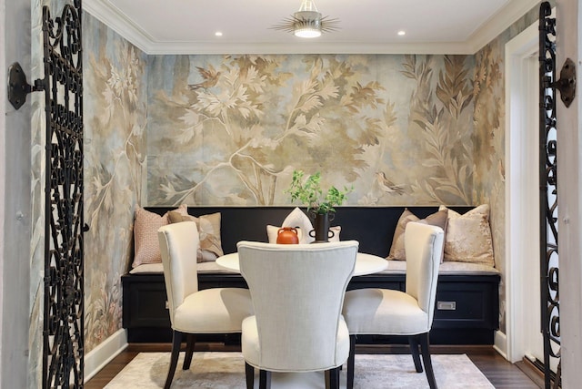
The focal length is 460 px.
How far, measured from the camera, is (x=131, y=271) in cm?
373

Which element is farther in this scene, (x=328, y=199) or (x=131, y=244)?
(x=131, y=244)

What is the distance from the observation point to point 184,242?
2.97 metres

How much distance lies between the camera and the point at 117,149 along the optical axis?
12.1ft

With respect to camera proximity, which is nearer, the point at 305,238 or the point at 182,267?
the point at 182,267

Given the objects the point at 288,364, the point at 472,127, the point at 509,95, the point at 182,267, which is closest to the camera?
the point at 288,364

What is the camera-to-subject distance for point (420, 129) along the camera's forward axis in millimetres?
4379

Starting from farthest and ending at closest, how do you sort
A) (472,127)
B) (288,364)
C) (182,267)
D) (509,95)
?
(472,127) > (509,95) > (182,267) > (288,364)

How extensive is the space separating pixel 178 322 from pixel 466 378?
6.28ft

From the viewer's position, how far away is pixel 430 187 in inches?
172

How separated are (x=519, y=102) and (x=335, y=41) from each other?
5.59 ft

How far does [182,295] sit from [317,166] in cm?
202

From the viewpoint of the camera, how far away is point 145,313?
12.2 feet

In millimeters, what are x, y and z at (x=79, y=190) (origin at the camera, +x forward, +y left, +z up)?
(1519, 705, 12)

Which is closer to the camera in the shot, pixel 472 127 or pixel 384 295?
pixel 384 295

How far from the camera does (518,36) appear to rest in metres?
3.32

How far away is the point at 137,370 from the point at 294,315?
166cm

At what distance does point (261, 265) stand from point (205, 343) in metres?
1.96

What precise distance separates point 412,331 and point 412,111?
7.72 ft

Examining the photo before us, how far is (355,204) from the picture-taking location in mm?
4387

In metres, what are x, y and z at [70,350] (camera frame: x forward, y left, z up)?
(1.44, 0.70, -0.49)

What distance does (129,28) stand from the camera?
3.80m

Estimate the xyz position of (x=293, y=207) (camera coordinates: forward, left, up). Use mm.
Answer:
(4320, -22, -121)
